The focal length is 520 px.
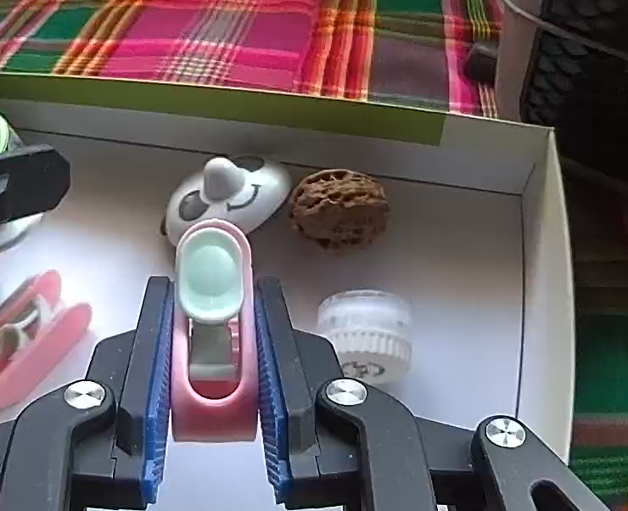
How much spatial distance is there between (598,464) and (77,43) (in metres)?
0.302

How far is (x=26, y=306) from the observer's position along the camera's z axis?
148mm

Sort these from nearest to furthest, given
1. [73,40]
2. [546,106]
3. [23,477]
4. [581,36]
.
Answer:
1. [23,477]
2. [581,36]
3. [546,106]
4. [73,40]

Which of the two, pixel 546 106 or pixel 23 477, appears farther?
pixel 546 106

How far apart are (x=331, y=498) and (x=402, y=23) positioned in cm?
22.9

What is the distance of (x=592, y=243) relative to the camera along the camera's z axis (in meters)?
0.175

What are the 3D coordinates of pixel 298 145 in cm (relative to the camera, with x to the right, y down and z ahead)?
(-0.5, -3.9, 18.3)

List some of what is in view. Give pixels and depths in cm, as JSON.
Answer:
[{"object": "pink clip", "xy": [210, 347], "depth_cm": 10.9}, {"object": "white box", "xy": [536, 272], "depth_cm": 15.6}]

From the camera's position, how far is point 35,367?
0.143 m

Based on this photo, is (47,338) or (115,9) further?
(115,9)

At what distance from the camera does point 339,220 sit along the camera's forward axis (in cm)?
15.5

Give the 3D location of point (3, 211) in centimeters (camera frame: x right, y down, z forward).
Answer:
(-7.5, -0.9, 11.1)

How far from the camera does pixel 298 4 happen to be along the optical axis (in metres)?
0.256

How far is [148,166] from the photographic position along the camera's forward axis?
0.637 feet

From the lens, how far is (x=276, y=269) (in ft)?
0.565

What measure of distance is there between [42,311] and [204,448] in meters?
0.066

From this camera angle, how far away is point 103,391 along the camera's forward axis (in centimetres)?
8.1

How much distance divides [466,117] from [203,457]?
129 millimetres
